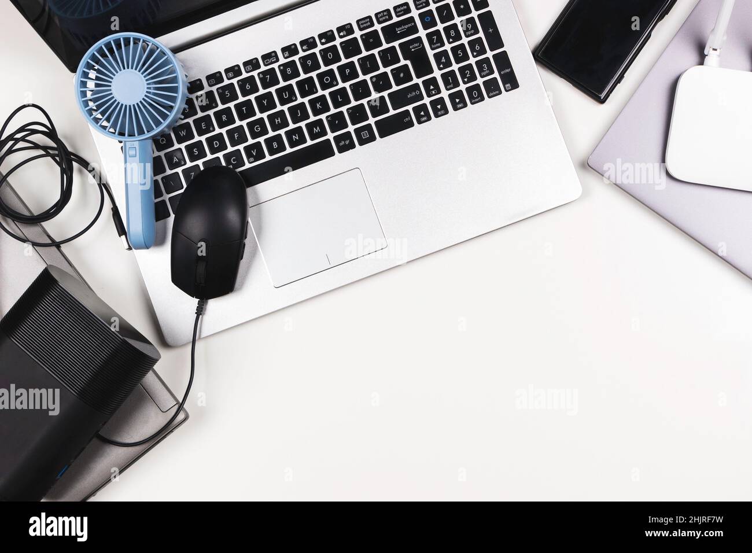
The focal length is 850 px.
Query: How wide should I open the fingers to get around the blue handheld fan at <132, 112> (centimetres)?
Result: About 8.3cm
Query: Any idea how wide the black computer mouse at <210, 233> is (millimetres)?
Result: About 64mm
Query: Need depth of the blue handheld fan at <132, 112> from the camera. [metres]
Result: About 0.722m
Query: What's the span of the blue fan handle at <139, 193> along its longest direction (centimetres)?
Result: About 9.4cm
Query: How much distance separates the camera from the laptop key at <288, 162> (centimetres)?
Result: About 75.8cm
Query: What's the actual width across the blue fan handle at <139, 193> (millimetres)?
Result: About 24mm
